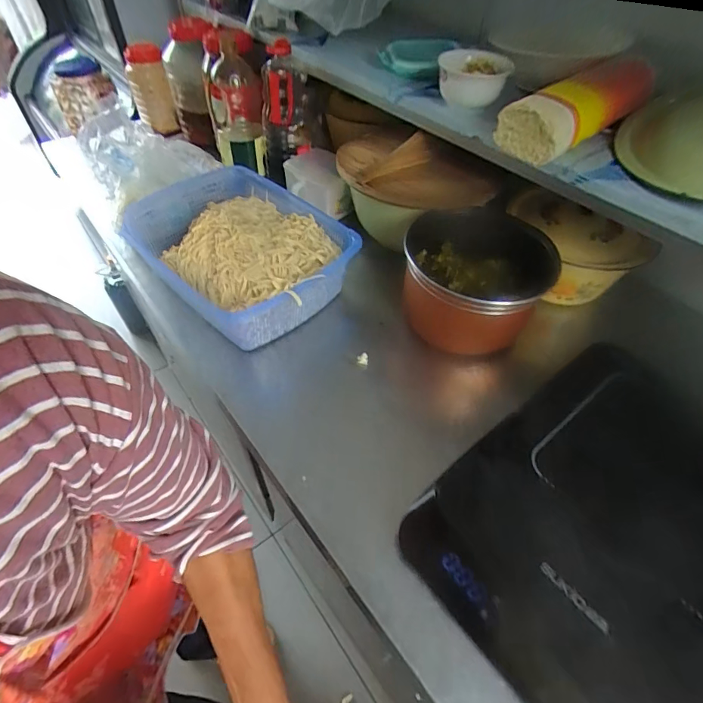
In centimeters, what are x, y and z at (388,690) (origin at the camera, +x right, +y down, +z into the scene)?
(8.5, 77.4, 96.0)

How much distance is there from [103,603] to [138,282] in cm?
54.0

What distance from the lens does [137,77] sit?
3.384 feet

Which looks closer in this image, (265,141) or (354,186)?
(354,186)

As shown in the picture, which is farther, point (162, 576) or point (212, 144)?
point (212, 144)

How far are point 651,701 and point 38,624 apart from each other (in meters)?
0.483

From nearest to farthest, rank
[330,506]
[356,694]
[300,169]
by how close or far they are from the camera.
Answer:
[330,506]
[300,169]
[356,694]

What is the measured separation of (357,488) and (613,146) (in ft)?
1.888

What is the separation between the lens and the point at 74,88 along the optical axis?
3.184ft

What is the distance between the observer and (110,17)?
3.462 ft

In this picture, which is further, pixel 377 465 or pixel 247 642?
pixel 377 465

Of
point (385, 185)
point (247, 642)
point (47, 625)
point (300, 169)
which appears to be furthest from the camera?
point (300, 169)

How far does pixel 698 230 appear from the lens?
452mm

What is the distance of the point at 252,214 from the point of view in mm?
715

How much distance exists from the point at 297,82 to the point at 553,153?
1.839ft

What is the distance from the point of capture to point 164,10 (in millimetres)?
932

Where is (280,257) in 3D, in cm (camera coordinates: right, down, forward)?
(-10.6, -13.9, 62.2)

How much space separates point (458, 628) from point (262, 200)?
73.9 cm

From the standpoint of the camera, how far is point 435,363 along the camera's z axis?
66.1 cm

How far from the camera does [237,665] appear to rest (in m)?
0.342

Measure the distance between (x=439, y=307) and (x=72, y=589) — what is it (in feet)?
1.891

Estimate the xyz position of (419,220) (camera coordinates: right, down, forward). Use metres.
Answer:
(0.111, -0.216, 0.693)

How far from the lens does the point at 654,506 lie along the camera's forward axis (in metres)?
0.445
